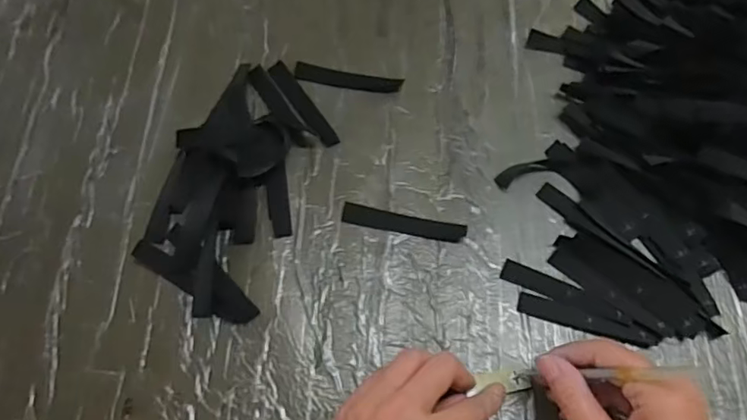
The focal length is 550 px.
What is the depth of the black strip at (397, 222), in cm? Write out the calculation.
Endpoints: (342, 211), (465, 236)
Real size ≈ 9.3 cm
Apparent size = √((465 − 342)² + (236 − 211)²) = 126 px
Depth = focal length × real size / apparent size = 550 × 9.3 / 126 = 40.6 cm
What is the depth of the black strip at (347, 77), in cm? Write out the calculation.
Endpoints: (294, 70), (400, 88)
Real size ≈ 9.0 cm
Apparent size = √((400 − 294)² + (88 − 70)²) = 108 px
Depth = focal length × real size / apparent size = 550 × 9.0 / 108 = 45.8 cm
